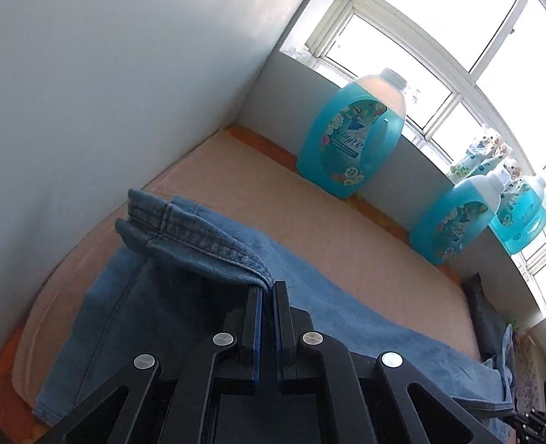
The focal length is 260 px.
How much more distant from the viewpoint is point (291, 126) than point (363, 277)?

18.6 centimetres.

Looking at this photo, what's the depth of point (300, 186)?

45.6 centimetres.

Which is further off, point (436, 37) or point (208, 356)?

Point (436, 37).

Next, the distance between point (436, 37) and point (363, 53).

42.5 centimetres.

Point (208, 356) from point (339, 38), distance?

143.8 centimetres.

